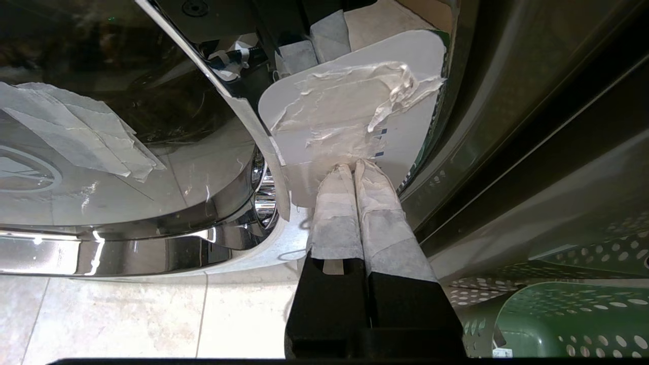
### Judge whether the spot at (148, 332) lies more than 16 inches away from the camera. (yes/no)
Yes.

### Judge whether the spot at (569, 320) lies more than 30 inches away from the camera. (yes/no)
No.

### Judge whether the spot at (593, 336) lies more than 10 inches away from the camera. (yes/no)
Yes.

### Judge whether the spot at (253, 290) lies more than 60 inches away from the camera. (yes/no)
No.

